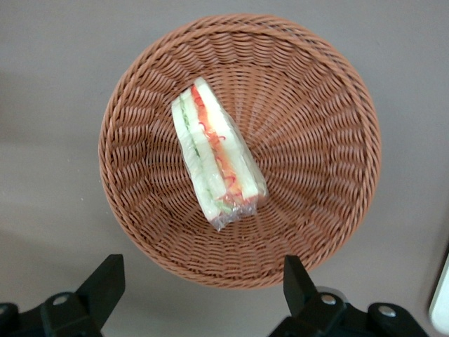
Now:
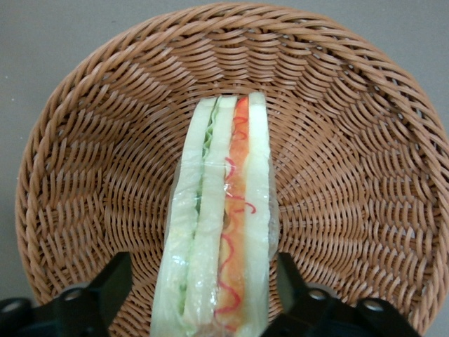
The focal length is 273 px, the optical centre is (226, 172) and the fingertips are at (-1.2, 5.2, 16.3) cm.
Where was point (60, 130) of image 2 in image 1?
[113, 165]
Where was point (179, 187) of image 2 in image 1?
[183, 151]
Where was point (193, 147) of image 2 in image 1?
[181, 129]
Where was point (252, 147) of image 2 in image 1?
[208, 109]
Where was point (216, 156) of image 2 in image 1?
[193, 125]
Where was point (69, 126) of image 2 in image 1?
[115, 161]
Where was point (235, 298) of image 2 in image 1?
[232, 178]
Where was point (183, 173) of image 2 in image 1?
[182, 143]
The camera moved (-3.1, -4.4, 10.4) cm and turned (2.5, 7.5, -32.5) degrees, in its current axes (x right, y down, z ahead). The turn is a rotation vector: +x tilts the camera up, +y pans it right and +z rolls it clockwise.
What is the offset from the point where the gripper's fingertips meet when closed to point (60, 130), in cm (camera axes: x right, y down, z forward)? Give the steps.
Match in image 1: (113, 165)
Lens distortion: small
With the camera's turn undone = (113, 165) rotated by (-2.5, -7.5, 32.5) degrees = (91, 103)
Disparity in x = 91 - 60 = 31 px
Pixels from centre = 91 - 226 = -135 px
Depth = (focal length * move right - pixels from centre * move ahead) / disparity = (273 * (-3.1) - (-135) * 10.4) / 31 = (-846.3 - (-1404)) / 31 = 557.7 / 31 = 18.0 cm
Right of the camera = (x - centre x) * depth / focal length = (60 - 226) * 18.0 / 273 = -10.9 cm
Down from the camera = (y - centre y) * depth / focal length = (130 - 172) * 18.0 / 273 = -2.8 cm
Offset = (right, down, depth) - fingertips = (-10.9, -2.8, 18.0) - (-1.2, 5.2, 16.3) = (-9.7, -8.0, 1.7) cm
Between the fingers? no
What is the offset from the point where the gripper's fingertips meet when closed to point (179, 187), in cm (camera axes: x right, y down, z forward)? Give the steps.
Match in image 1: (183, 151)
Lens distortion: small
With the camera's turn undone = (183, 151) rotated by (-2.5, -7.5, 32.5) degrees = (163, 132)
Disparity in y = 132 - 187 = -55 px
Pixels from centre = 132 - 172 = -40 px
Depth = (focal length * move down - pixels from centre * move ahead) / disparity = (273 * (-4.4) - (-40) * 10.4) / (-55) = (-1201.2 - (-416)) / (-55) = -785.2 / (-55) = 14.3 cm
Right of the camera = (x - centre x) * depth / focal length = (179 - 226) * 14.3 / 273 = -2.5 cm
Down from the camera = (y - centre y) * depth / focal length = (187 - 172) * 14.3 / 273 = 0.8 cm
Offset = (right, down, depth) - fingertips = (-2.5, 0.8, 14.3) - (-1.2, 5.2, 16.3) = (-1.3, -4.4, -2.0) cm
Between the fingers? no
